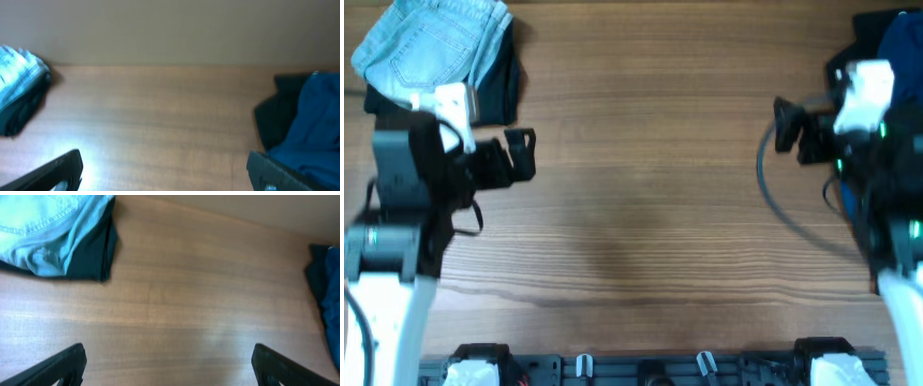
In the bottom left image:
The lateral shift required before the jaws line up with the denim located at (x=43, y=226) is 0.235 m left.
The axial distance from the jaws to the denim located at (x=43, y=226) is 0.264 m.
